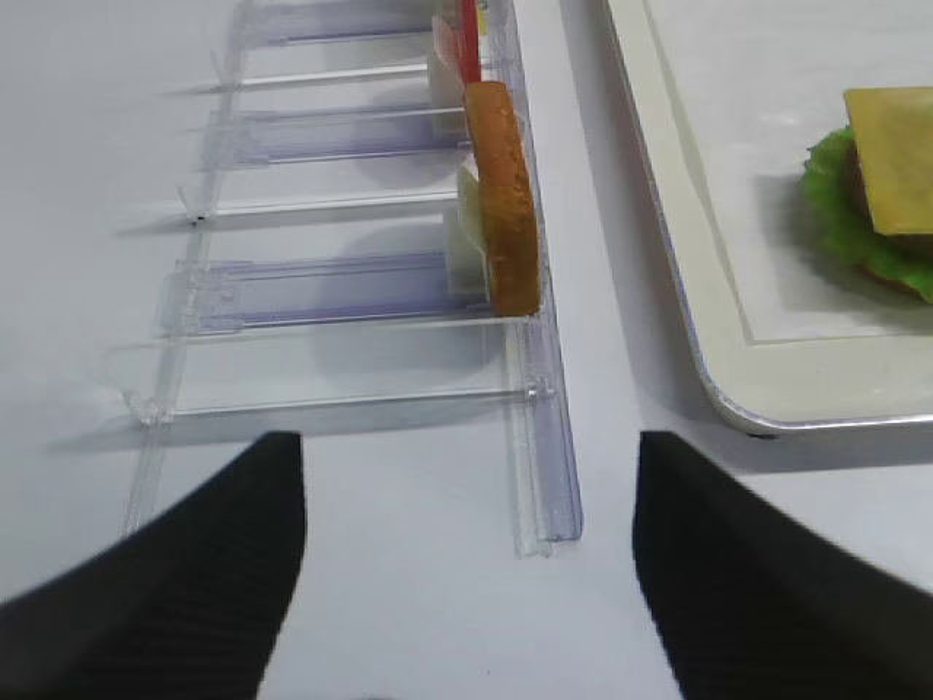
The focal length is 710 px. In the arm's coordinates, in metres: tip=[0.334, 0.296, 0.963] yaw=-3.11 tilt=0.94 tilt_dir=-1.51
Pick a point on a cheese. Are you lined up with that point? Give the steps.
Cheese: pixel (892, 117)
Going straight down, the gripper lands at: (485, 638)
Gap right in the image ≈ 0.187 m
Gap up in the image ≈ 0.206 m
Image right, in the arm's axes = (cos(yaw), sin(yaw)) = (cos(-3.11), sin(-3.11)) = (-1.000, -0.032)
Image up, in the arm's axes = (-sin(yaw), cos(yaw)) = (0.032, -1.000)
Move = gap right * image right + gap up * image up = 0.187 * (-1.000, -0.032) + 0.206 * (0.032, -1.000) = (-0.180, -0.212) m
Goal = tip + move = (0.334, 0.296) + (-0.180, -0.212) = (0.154, 0.084) m
Distance to move = sqrt((-0.180)^2 + (-0.212)^2) = 0.278 m
Lined up (within 0.02 m)? 0.278 >= 0.02, so no
